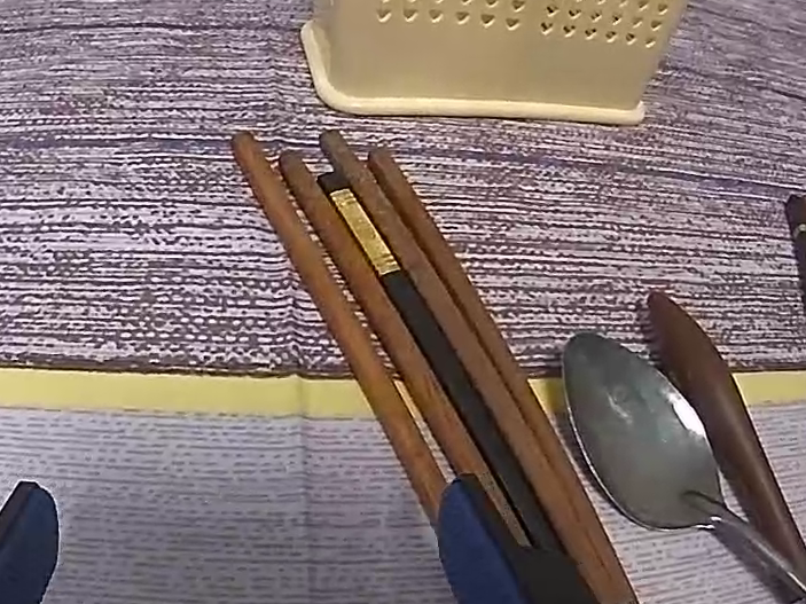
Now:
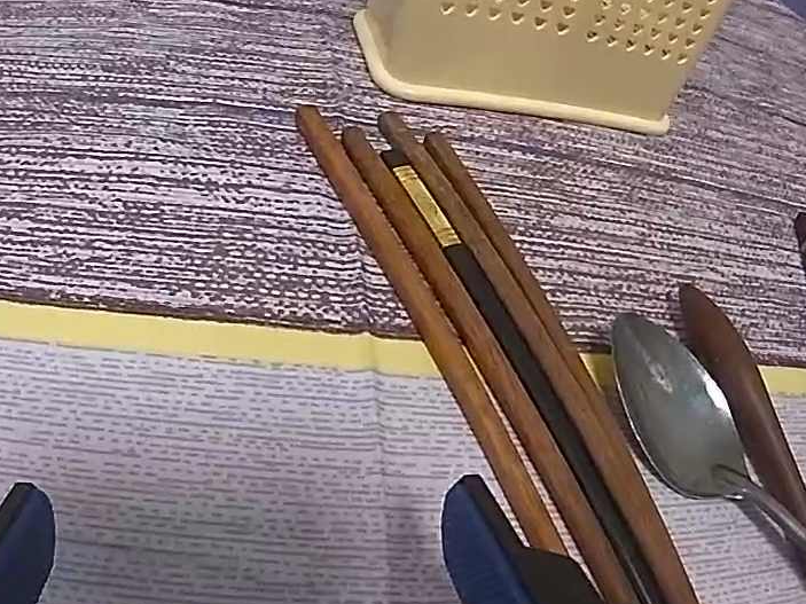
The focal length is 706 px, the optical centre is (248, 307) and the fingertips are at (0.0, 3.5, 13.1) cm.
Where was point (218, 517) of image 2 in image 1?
[137, 575]
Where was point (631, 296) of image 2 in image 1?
[594, 309]
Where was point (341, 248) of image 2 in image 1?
[273, 284]
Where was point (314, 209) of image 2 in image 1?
[247, 244]
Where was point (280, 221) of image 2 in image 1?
[210, 260]
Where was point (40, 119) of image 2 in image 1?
out of view
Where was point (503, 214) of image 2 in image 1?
[452, 232]
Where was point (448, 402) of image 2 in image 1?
[382, 444]
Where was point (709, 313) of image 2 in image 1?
[679, 321]
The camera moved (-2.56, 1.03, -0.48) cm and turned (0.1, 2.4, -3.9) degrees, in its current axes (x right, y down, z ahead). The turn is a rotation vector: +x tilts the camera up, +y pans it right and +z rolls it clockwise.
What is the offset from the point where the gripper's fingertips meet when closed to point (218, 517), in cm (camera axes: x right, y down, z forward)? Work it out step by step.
Match in image 1: (137, 575)
Lens distortion: large, but it has little effect on this depth
With the camera's turn undone = (137, 575) rotated by (-0.1, -2.4, 3.9) degrees = (88, 569)
Disparity in x = 88 - 218 = -130 px
Pixels from centre = 88 - 248 = -160 px
Depth = (focal length · move right - pixels from centre · move ahead) / disparity = (706 · (-2.56) - (-160) · (-0.48)) / (-130) = (-1807.36 - 76.8) / (-130) = -1884.16 / (-130) = 14.5 cm
Right of the camera ≈ -0.6 cm
Down from the camera ≈ 4.5 cm
From the fingertips = (right, down, depth) - fingertips = (-0.6, 4.5, 14.5) - (0.0, 3.5, 13.1) = (-0.6, 1.0, 1.4) cm
Between the fingers? maybe
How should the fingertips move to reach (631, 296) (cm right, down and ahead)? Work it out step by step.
Match in image 1: (594, 309)
Lens distortion: too large to triangulate
Estimated depth ≈ 18.8 cm
Right of the camera ≈ 11.4 cm
Down from the camera ≈ -0.3 cm
From the fingertips = (right, down, depth) - fingertips = (11.4, -0.3, 18.8) - (0.0, 3.5, 13.1) = (11.4, -3.8, 5.7) cm
Between the fingers? no
